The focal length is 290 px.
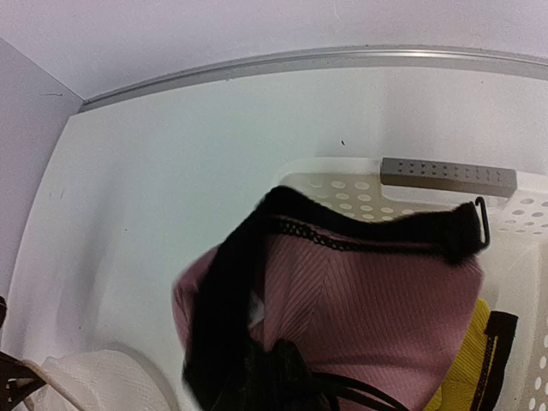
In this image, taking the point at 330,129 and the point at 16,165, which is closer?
the point at 330,129

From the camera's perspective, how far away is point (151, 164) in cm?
36.1

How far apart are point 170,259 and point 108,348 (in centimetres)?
14.5

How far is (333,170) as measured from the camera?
0.164 meters

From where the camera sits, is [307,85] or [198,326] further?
[307,85]

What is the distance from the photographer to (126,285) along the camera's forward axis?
1.010 feet

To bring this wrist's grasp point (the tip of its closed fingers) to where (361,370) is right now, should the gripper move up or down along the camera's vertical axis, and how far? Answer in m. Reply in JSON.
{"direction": "down", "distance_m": 0.021}

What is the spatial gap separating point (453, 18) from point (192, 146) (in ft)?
1.103

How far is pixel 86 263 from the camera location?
354 millimetres

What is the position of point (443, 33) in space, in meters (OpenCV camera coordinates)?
(0.197, -0.194, 0.251)

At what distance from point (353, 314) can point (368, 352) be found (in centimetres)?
1.9

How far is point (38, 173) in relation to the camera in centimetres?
52.9

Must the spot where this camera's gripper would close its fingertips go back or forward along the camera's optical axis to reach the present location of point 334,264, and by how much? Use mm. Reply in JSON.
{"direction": "forward", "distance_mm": 31}

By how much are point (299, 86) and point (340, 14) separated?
4.00 inches

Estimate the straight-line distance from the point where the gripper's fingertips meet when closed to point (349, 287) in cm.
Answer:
4.8

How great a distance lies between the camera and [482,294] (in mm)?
169

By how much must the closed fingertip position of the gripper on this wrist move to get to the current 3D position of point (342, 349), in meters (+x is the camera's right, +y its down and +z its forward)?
(0.032, 0.012, 0.021)

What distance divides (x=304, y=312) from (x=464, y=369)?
0.110 m

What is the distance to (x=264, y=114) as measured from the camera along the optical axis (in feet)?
1.022

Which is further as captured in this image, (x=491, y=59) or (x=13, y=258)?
(x=13, y=258)

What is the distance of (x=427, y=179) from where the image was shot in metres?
0.142

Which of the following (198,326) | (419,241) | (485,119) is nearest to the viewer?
(198,326)

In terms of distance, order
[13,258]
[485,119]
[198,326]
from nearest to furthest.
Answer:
[198,326] < [485,119] < [13,258]

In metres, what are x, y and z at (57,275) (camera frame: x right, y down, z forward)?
(-0.337, 0.111, 0.380)

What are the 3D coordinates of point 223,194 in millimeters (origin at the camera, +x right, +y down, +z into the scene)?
(-46, -11, 295)

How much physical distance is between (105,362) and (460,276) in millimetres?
355

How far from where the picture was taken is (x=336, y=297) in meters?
0.121
